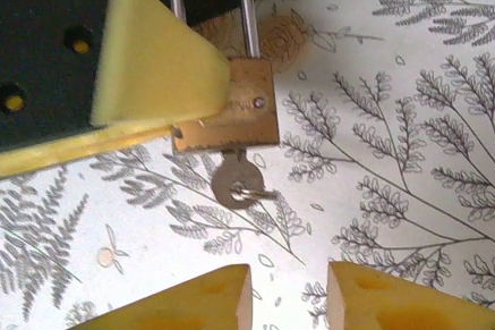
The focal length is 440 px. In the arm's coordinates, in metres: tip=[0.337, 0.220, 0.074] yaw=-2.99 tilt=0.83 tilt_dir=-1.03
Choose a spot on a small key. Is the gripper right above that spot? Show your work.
Small key: pixel (237, 182)
Where the gripper would land: (358, 275)
Offset right in the picture ≈ -0.020 m
Offset up in the picture ≈ 0.025 m
Picture right, in the arm's axes = (cos(yaw), sin(yaw)) = (cos(-2.99), sin(-2.99)) = (-0.989, -0.151)
Picture up, in the arm's axes = (-sin(yaw), cos(yaw)) = (0.151, -0.989)
Move = offset right × picture right + offset up × picture up = -0.020 × (-0.989, -0.151) + 0.025 × (0.151, -0.989) = (0.024, -0.022) m
Target = tip + move = (0.337, 0.220) + (0.024, -0.022) = (0.361, 0.198) m
Distance to move = √(0.024² + (-0.022)²) = 0.033 m
Lined up (within 0.02 m)? 0.033 ≥ 0.02, so no
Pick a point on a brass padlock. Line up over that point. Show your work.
Brass padlock: pixel (247, 123)
Where the gripper would land: (358, 275)
Offset right in the picture ≈ -0.015 m
Offset up in the picture ≈ 0.040 m
Picture right, in the arm's axes = (cos(yaw), sin(yaw)) = (cos(-2.99), sin(-2.99)) = (-0.989, -0.151)
Picture up, in the arm's axes = (-sin(yaw), cos(yaw)) = (0.151, -0.989)
Move = offset right × picture right + offset up × picture up = -0.015 × (-0.989, -0.151) + 0.040 × (0.151, -0.989) = (0.021, -0.037) m
Target = tip + move = (0.337, 0.220) + (0.021, -0.037) = (0.358, 0.183) m
Distance to move = √(0.021² + (-0.037)²) = 0.043 m
Already lined up (within 0.02 m)? 0.043 ≥ 0.02, so no
